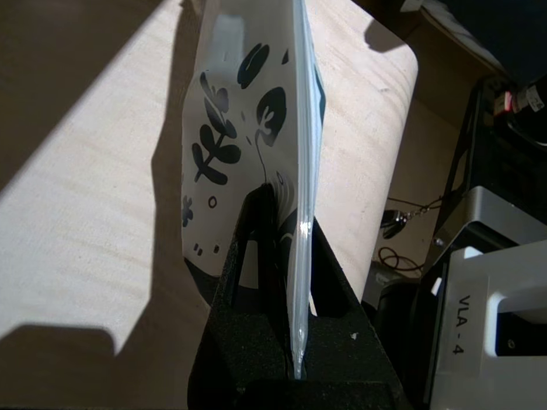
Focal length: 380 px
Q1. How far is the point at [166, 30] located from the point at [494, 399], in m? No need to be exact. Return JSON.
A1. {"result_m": 0.38}

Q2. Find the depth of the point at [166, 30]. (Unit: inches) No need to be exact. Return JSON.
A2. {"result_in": 9}

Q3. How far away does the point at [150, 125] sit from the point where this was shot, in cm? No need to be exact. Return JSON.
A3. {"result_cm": 20}

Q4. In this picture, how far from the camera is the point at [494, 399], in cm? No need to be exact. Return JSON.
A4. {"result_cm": 33}

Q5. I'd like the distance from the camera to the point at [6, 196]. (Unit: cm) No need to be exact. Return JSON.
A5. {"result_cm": 16}

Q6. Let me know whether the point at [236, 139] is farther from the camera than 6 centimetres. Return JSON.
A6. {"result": true}

